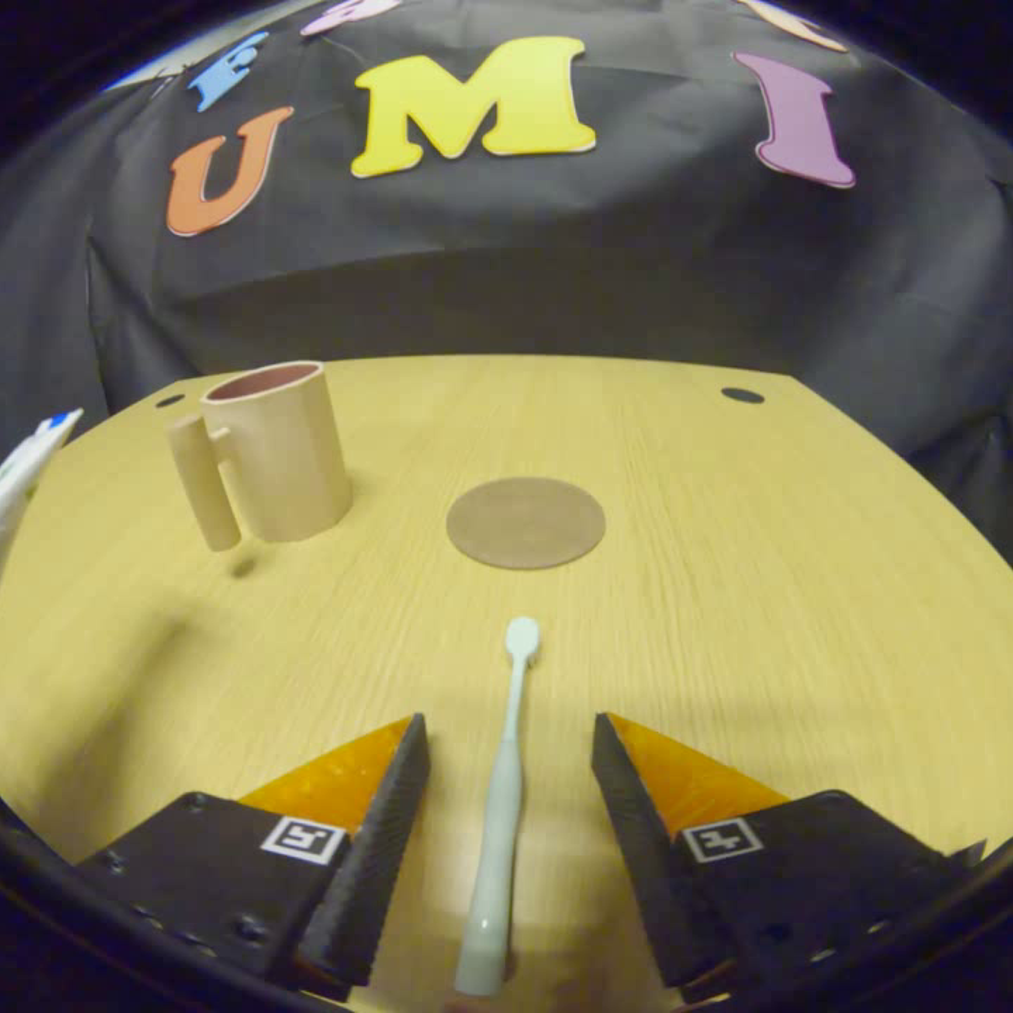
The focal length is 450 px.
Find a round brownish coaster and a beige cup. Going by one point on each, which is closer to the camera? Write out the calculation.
Round brownish coaster: at (528, 522), depth ≈ 26.7 cm
Beige cup: at (259, 431), depth ≈ 20.4 cm
Comparison: 20.4 < 26.7
Answer: beige cup
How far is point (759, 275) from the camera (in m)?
0.482
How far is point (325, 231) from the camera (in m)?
0.523
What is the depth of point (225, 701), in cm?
15.2
